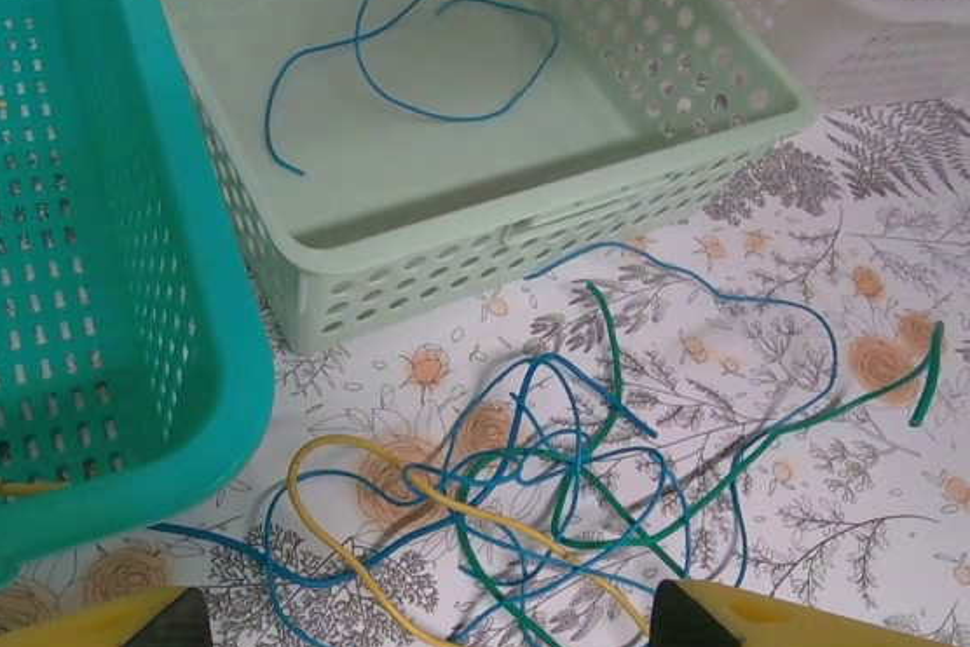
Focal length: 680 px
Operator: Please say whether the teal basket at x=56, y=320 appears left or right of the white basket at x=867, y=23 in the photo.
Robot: left
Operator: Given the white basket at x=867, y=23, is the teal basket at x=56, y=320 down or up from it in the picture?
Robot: down
